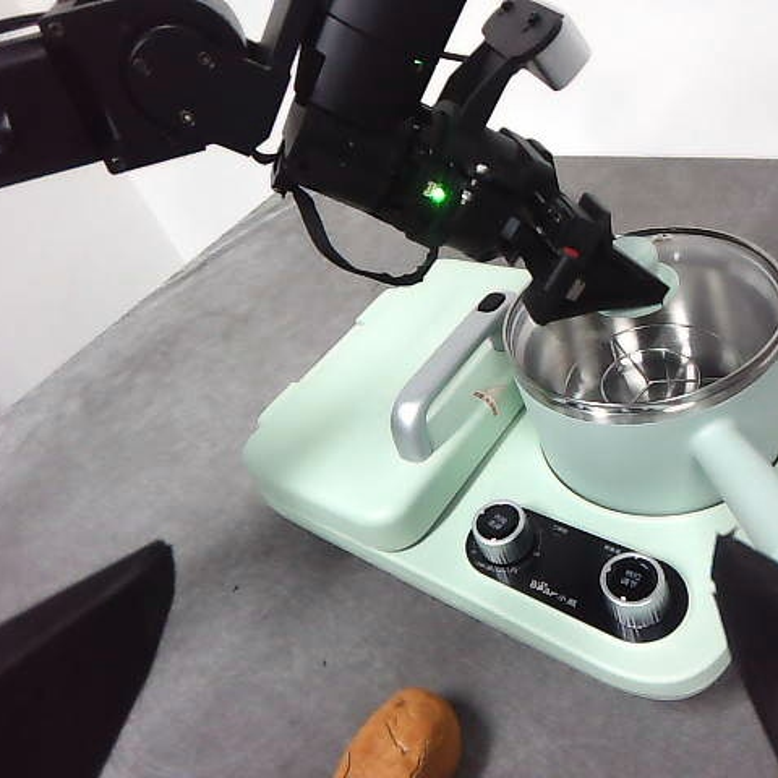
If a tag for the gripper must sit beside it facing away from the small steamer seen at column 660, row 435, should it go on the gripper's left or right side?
left

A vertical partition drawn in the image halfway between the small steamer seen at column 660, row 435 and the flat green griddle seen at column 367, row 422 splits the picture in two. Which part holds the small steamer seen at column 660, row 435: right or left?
right

